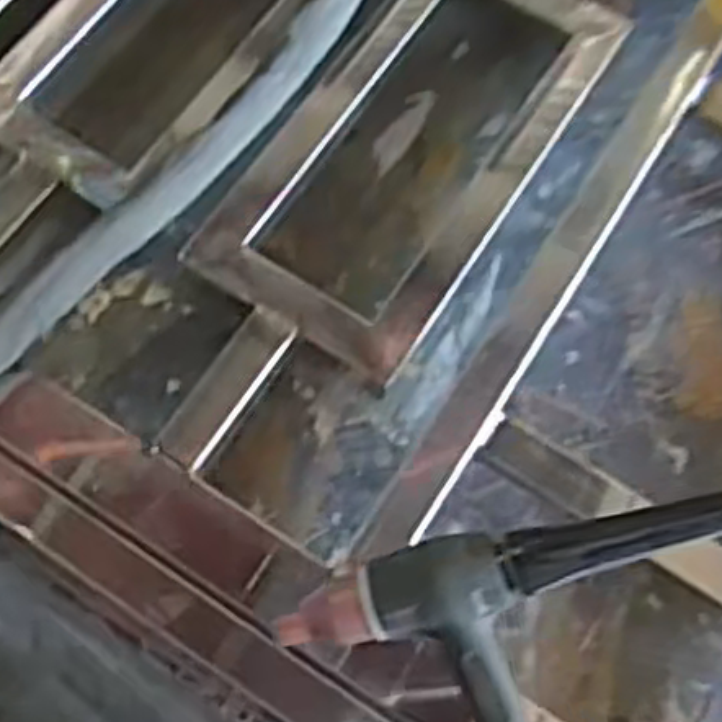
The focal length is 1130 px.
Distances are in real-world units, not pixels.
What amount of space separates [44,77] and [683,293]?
0.38 metres

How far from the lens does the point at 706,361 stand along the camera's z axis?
2.100 feet

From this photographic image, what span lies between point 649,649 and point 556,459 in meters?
0.11

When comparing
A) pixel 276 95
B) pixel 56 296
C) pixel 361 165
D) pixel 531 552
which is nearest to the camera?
pixel 531 552

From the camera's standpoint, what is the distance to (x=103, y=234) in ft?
1.84

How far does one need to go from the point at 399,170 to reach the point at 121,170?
16.7 centimetres

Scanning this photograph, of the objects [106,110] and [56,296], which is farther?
[106,110]

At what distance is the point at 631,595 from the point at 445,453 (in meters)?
0.13

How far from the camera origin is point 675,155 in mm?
683

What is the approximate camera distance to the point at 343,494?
0.59 metres

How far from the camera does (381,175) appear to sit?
2.168ft

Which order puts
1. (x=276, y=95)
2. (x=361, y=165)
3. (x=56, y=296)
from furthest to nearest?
(x=361, y=165) → (x=276, y=95) → (x=56, y=296)

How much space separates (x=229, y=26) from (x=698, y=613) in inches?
16.53

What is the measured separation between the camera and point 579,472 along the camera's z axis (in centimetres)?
55.4

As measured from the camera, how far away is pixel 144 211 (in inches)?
22.59

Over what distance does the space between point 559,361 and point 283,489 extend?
168 mm

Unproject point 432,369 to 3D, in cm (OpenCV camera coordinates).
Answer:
(3.8, 0.4, 62.0)

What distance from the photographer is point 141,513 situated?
0.53 metres

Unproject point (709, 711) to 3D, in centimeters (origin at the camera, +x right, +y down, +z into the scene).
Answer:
(16.7, 16.8, 57.0)

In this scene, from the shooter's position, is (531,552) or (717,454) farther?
(717,454)

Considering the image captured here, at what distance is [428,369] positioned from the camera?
620 millimetres

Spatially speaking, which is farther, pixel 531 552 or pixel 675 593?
pixel 675 593

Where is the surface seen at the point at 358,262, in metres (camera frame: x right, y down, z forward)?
(-0.002, -0.057, 0.637)
